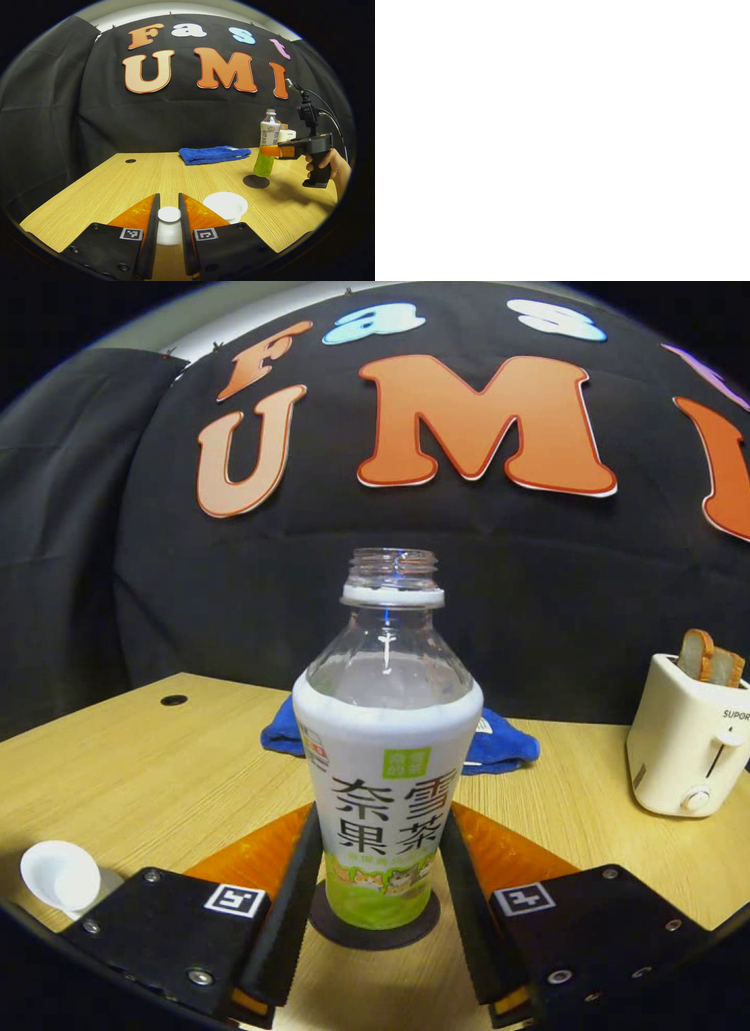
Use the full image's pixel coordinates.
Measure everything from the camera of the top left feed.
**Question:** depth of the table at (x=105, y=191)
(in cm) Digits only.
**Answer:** 26.3

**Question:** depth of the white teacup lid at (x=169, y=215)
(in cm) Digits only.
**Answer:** 9.6

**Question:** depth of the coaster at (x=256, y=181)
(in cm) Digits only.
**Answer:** 33.7

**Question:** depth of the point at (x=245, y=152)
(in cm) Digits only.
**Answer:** 55.4

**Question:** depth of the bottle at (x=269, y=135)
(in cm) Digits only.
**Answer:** 26.6

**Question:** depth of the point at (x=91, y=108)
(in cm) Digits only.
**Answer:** 54.5

